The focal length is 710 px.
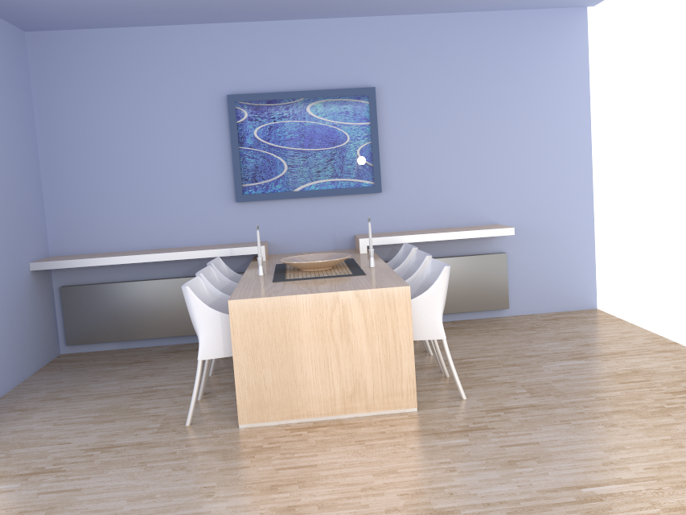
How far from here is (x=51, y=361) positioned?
595 cm

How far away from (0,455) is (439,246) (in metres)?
3.81

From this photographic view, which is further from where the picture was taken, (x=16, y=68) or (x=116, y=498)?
(x=16, y=68)

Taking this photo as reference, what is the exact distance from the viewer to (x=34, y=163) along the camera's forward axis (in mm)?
5917

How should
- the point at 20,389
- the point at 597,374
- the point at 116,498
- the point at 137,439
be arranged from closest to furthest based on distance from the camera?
the point at 116,498
the point at 137,439
the point at 597,374
the point at 20,389

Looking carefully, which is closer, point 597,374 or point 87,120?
point 597,374

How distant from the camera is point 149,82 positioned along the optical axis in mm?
6020

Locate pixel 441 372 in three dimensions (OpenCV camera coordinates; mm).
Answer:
(664, 773, 4767)

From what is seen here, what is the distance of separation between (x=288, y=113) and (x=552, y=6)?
97.0 inches

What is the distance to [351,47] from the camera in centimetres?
609

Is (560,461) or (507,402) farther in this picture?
(507,402)

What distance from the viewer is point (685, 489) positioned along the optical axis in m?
2.84

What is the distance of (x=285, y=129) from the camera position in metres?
6.06

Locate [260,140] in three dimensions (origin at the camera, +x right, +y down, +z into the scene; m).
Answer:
(-0.69, -0.99, 6.06)

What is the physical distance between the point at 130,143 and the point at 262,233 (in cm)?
133

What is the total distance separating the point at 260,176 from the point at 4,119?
1976 millimetres

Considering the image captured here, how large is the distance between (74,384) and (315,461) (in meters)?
2.51

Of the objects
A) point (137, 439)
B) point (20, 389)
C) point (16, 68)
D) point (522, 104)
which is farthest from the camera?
point (522, 104)

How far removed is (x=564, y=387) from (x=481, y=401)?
559mm

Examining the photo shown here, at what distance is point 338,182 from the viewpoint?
6134mm

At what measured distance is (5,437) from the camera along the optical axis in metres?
4.14

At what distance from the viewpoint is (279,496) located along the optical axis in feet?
10.1

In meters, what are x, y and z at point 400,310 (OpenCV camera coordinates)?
(0.32, 0.29, 3.97)
